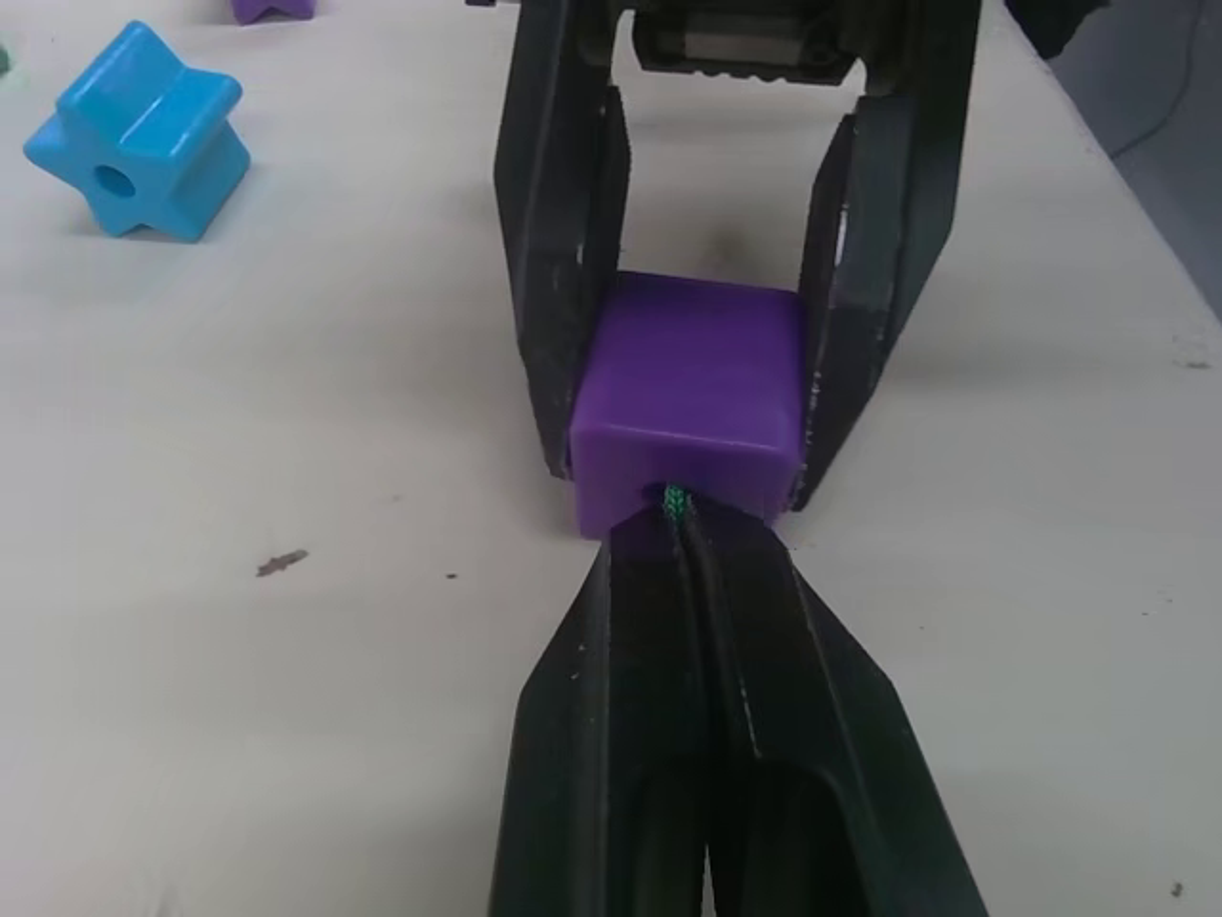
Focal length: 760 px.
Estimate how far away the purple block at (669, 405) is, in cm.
9.5
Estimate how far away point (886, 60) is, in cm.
9.9
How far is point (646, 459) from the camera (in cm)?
9.4
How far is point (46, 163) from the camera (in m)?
0.141
